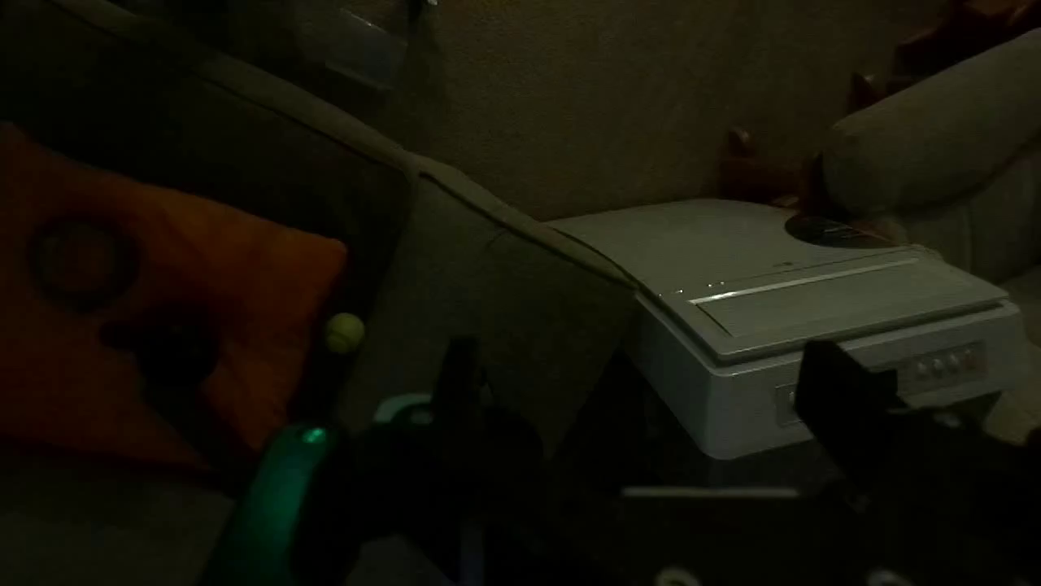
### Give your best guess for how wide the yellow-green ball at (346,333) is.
About 5.8 cm.

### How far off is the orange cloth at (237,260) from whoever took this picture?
About 77.5 cm.

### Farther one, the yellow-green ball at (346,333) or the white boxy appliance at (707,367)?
The yellow-green ball.

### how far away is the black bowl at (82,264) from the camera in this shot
About 71.7 cm.

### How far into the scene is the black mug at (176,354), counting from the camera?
About 73.6 cm.

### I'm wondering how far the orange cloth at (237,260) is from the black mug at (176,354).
About 13.6 cm.

